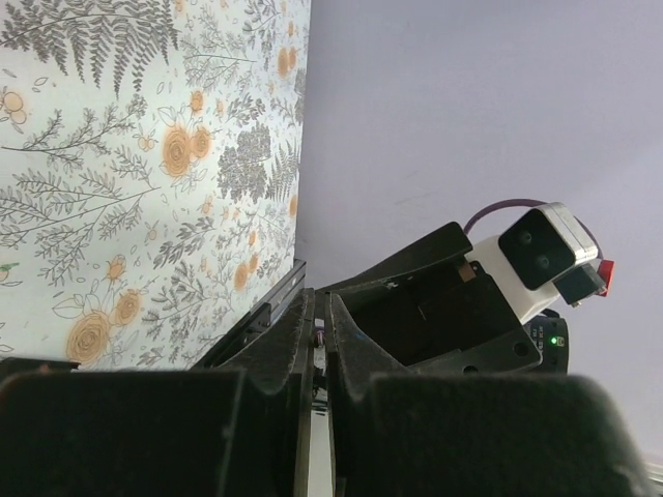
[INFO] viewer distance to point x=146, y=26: 299 mm.
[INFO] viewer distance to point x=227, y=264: 497 mm.
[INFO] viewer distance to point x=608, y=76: 604 mm.
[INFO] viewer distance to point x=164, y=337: 388 mm.
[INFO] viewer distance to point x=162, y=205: 354 mm.
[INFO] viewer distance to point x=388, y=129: 709 mm.
